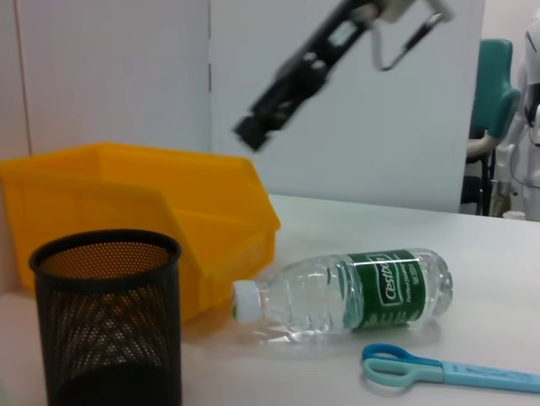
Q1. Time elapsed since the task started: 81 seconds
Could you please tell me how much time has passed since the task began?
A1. 81 seconds

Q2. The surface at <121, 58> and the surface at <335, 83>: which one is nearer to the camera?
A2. the surface at <121, 58>

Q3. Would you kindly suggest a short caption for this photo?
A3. Everyday items on a white table

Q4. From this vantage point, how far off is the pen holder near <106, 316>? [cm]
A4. about 27.6 cm

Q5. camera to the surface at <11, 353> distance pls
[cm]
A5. about 38.4 cm

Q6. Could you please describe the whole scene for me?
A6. A white table holds a yellow plastic bin, a black mesh cup, a clear bottle with a green label, and a pair of scissors with blue handles. A dark, blurry mechanical part reaches in from above. Behind the table are pale panels, with a teal chair partly visible at the right.

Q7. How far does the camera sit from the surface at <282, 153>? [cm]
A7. about 83.9 cm

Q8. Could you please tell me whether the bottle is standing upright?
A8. No, it's lying down.

